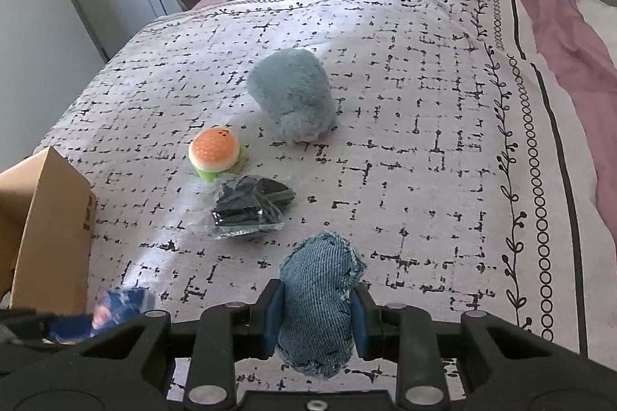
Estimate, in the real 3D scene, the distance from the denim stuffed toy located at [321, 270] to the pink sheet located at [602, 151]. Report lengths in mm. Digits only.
308
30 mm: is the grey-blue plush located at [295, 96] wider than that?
Yes.
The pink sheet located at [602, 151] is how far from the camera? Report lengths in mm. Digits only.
268
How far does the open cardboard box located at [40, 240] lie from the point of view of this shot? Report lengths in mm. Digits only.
268
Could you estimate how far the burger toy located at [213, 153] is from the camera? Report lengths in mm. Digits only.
332
